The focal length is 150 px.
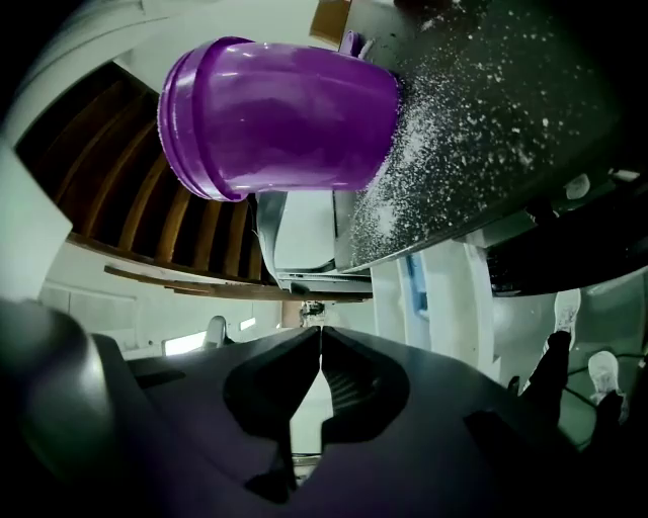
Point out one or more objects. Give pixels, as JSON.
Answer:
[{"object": "dark speckled worktop", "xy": [487, 121]}]

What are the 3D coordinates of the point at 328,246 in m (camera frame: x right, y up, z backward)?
(0.017, 0.023, -0.514)

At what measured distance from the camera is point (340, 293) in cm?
159.3

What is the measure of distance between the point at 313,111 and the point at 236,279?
1377 mm

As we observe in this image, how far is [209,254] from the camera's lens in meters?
1.01

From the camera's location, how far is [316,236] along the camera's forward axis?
0.48 meters

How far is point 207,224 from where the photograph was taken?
1.06 m

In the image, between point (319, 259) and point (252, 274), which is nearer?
point (319, 259)

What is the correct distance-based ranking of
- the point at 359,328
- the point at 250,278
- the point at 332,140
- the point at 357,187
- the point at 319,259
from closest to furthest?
the point at 332,140
the point at 357,187
the point at 319,259
the point at 250,278
the point at 359,328

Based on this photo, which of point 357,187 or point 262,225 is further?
point 262,225

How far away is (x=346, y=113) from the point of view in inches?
3.10

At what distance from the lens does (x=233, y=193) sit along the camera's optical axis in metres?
0.14

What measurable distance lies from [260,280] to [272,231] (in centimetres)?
114.9

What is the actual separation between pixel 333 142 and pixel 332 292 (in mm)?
1568

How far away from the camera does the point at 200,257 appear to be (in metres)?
0.98

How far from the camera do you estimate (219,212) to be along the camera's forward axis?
111.9cm

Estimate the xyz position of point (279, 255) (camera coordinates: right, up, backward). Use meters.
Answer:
(-0.153, -0.008, -0.528)

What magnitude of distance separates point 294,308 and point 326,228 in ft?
17.11
